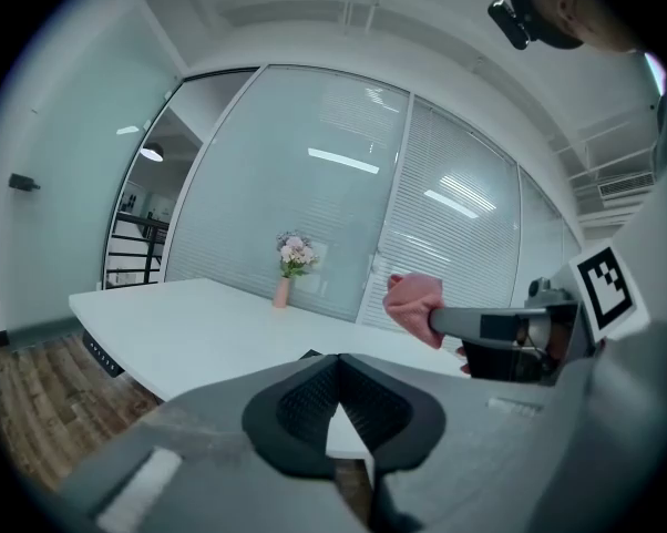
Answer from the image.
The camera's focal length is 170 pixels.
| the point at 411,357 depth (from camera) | 50.4cm |
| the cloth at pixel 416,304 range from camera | 15.6cm |
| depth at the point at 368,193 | 76.3cm |
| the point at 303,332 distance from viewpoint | 48.6cm |
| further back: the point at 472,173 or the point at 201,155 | the point at 472,173 |
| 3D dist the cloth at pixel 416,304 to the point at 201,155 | 120.2cm |
